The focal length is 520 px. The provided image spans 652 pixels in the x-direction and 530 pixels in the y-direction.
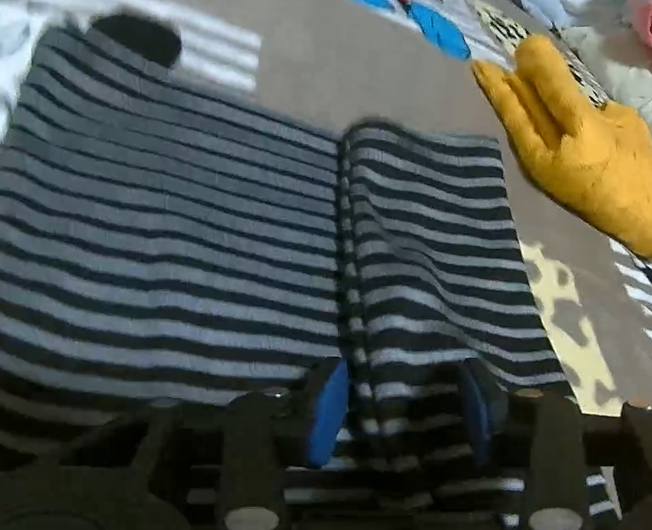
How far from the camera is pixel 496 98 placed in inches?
16.25

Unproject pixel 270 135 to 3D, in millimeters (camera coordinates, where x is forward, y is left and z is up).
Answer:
(230, 26, 59)

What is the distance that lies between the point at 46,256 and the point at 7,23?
0.150m

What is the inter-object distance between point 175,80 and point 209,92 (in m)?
0.018

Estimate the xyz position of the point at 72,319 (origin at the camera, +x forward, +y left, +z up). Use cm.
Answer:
(13.6, 7.4, -1.6)

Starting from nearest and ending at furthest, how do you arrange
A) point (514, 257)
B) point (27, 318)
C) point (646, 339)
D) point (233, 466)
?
1. point (233, 466)
2. point (27, 318)
3. point (514, 257)
4. point (646, 339)

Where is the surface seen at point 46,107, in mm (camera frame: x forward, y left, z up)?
(164, 105, 56)

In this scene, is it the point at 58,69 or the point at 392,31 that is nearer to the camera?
the point at 58,69

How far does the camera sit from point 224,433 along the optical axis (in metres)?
0.086

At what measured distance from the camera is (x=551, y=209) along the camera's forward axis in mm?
352

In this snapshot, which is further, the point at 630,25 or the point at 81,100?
the point at 630,25

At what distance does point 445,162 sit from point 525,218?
0.360 feet

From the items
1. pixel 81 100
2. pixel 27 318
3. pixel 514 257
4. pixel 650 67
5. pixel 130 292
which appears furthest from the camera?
pixel 650 67

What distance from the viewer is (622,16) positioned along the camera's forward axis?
789mm

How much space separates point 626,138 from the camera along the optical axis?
1.295ft

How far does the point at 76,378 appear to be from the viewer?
12.8 centimetres

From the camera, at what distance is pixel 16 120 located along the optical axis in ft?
0.497

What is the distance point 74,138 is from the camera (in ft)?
0.554

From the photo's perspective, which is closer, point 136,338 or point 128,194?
point 136,338

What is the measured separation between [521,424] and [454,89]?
362 millimetres

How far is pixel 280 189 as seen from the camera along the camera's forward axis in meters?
0.212

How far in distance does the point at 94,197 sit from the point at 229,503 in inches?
5.08

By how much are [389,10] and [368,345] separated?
38.8cm
